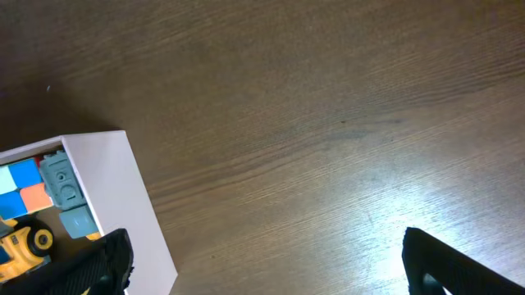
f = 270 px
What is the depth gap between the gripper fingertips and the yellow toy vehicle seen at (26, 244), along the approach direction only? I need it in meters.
0.132
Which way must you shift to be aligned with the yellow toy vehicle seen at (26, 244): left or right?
left
